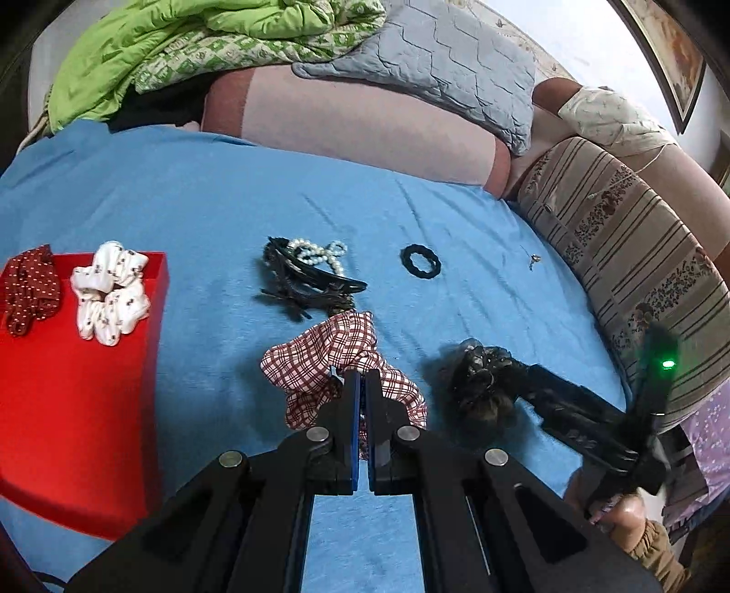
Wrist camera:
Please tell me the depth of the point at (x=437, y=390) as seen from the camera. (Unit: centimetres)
approx. 26.0 cm
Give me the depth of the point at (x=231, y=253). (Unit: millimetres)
approx. 277 mm
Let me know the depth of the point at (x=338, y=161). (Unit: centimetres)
approx. 51.7 cm
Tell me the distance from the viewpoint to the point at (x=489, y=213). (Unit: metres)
approx. 0.597 m
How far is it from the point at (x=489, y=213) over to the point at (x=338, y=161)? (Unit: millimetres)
approx. 367 mm
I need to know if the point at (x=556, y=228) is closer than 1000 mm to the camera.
yes
